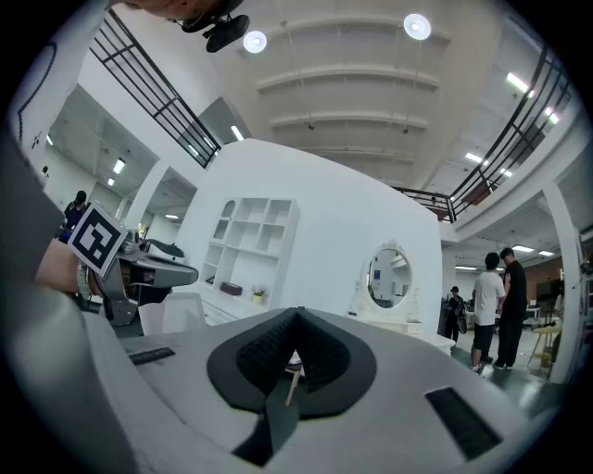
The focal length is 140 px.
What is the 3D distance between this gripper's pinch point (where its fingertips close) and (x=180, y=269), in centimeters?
19.9

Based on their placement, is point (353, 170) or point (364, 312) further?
point (353, 170)

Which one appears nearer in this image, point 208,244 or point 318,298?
point 318,298

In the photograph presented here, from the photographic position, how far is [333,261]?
1.383 metres

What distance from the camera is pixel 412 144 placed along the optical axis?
3614 mm

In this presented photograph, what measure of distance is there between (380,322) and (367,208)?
3.837 ft

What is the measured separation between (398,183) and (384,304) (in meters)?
5.569

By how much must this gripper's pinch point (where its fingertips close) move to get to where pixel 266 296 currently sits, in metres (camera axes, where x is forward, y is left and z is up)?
(1.261, 0.307, -0.576)

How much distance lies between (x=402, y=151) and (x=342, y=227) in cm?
530.3

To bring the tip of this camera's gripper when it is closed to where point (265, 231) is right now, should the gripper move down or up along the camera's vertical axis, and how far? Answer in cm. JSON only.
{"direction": "up", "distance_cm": 10.0}

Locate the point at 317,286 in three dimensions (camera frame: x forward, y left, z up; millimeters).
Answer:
(1335, -206, -501)

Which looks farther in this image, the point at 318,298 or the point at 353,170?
the point at 353,170

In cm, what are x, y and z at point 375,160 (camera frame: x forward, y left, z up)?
(466.9, -310.6, 297.9)

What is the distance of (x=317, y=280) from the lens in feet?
4.452

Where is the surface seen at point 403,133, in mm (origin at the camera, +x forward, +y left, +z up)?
(3450, -3675, 3534)

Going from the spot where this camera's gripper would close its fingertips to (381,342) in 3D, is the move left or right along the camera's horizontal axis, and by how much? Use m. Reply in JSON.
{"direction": "right", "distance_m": 0.050}

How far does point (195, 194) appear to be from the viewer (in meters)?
2.427

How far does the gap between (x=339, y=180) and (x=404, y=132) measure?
449.3 centimetres

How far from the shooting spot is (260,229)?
142.9 centimetres

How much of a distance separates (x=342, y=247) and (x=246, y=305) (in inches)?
42.75

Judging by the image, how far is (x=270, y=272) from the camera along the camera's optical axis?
1.478 metres

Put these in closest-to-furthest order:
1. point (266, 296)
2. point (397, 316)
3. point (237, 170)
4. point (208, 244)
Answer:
point (397, 316), point (266, 296), point (208, 244), point (237, 170)

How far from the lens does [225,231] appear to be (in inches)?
59.92

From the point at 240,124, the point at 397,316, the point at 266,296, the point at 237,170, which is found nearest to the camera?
the point at 397,316

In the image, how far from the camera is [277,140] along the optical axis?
4.893 metres

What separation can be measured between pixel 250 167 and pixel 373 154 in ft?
15.476

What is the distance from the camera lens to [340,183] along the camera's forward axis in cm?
168.0
